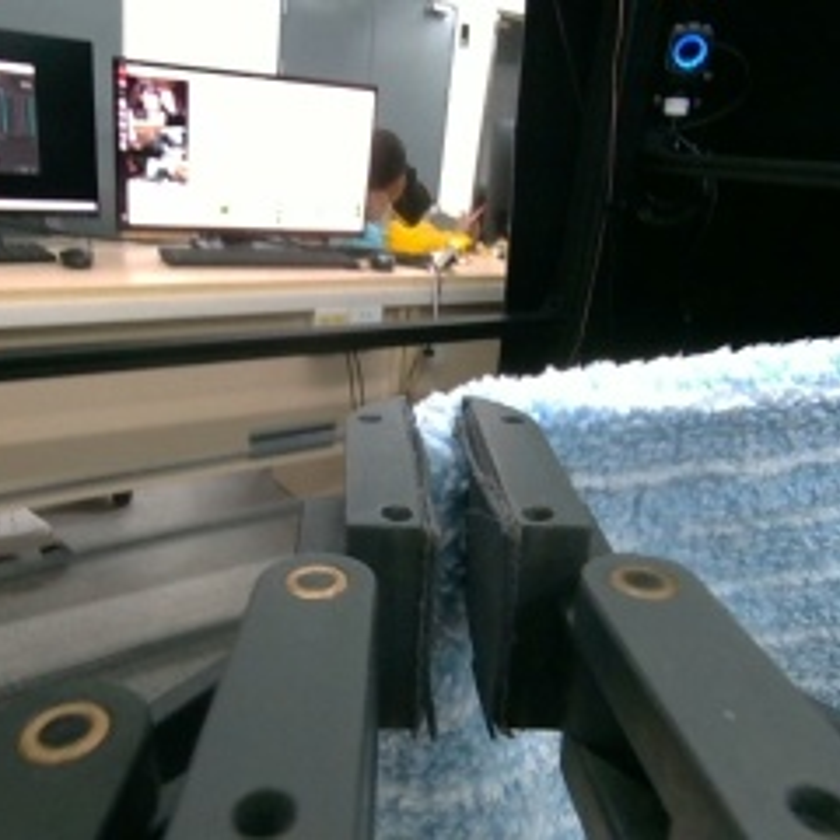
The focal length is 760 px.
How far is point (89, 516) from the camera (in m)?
2.037
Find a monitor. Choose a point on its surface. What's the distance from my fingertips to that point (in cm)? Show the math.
Where the fingertips would meet: pixel (422, 470), depth: about 11.4 cm
Monitor: pixel (239, 145), depth: about 172.2 cm
Forward = object depth - fingertip depth = 172.2 - 11.4 = 160.8 cm
Right of the fingertips: about -27.8 cm
Down from the fingertips: about -63.3 cm
Distance = sqrt(forward^2 + right^2 + down^2) = sqrt(160.8^2 + (-27.8)^2 + (-63.3)^2) = 175.0 cm
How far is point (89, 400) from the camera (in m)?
1.419
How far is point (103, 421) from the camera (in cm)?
144.8
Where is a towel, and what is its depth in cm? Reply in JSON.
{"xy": [715, 446], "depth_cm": 13.6}
